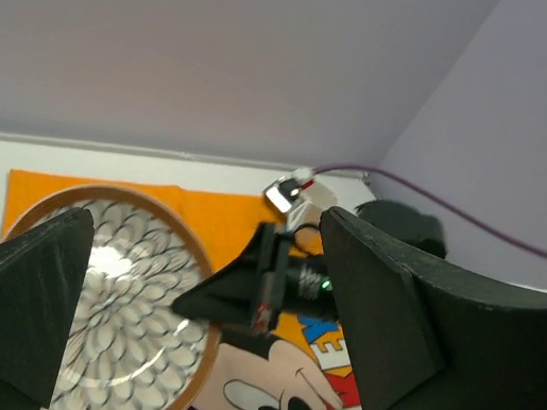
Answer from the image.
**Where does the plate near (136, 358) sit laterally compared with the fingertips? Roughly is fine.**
68 mm left

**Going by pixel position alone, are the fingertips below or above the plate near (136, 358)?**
above

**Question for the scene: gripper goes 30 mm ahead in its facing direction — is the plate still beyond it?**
no

